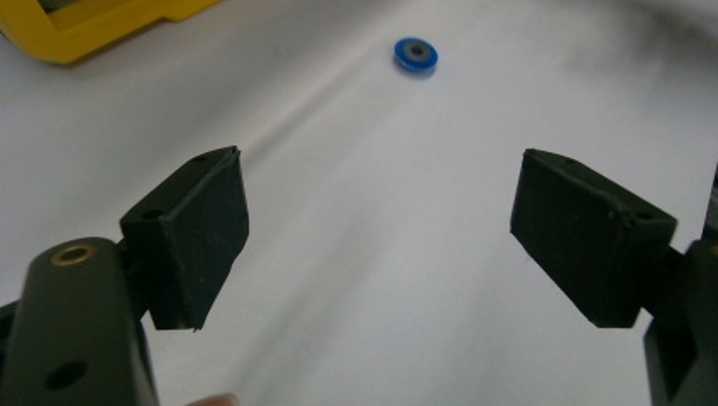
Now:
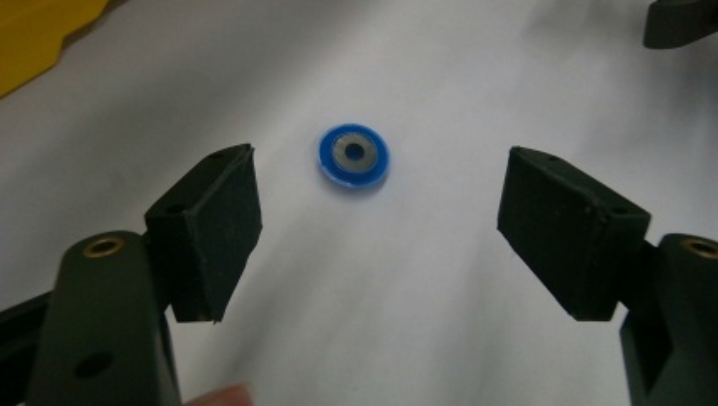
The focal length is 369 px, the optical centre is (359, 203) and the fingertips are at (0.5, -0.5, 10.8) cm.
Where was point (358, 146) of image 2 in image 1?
[419, 48]
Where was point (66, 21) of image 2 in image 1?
out of view
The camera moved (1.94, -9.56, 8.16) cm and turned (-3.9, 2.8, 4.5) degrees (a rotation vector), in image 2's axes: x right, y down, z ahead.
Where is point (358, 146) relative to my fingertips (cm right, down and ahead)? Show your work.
In image 1: (419, 48)
Lens distortion: small
With the camera's turn undone = (419, 48) rotated by (3.9, -2.8, -4.5) degrees = (389, 15)
Shift in y = 15 - 146 = -131 px
Pixels from centre = 15 - 203 = -188 px
Depth = (focal length * move down - pixels from centre * move ahead) / shift = (369 * (-9.56) - (-188) * 8.16) / (-131) = (-3527.64 - (-1534.08)) / (-131) = -1993.56 / (-131) = 15.2 cm
Right of the camera = (x - centre x) * depth / focal length = (358 - 359) * 15.2 / 369 = 0.0 cm
Down from the camera = (y - centre y) * depth / focal length = (146 - 203) * 15.2 / 369 = -2.3 cm
From the fingertips = (right, down, depth) - fingertips = (0.0, -2.3, 15.2) - (0.5, -0.5, 10.8) = (-0.5, -1.8, 4.4) cm
Between the fingers? no
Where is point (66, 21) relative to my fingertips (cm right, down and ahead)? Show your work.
In image 1: out of view, so can't triangulate
Estimated depth ~ 14.3 cm
Right of the camera ~ -11.5 cm
Down from the camera ~ -7.2 cm
From the fingertips = (right, down, depth) - fingertips = (-11.5, -7.2, 14.3) - (0.5, -0.5, 10.8) = (-12.0, -6.7, 3.5) cm
Between the fingers? no
